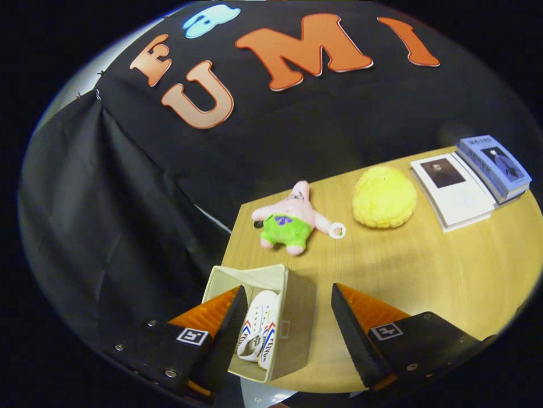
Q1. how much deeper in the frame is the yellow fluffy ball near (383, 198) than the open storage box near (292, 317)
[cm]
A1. 8

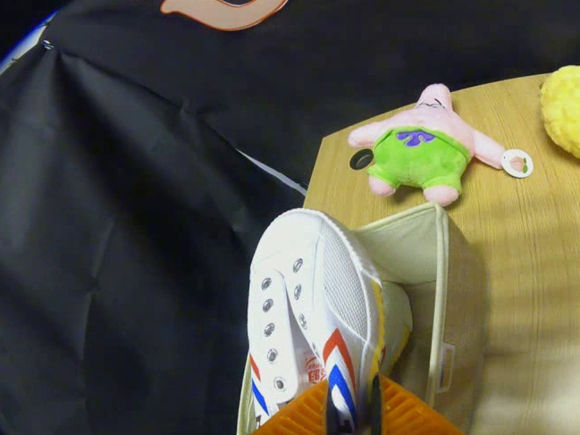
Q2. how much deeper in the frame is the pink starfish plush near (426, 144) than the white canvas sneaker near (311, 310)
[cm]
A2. 24

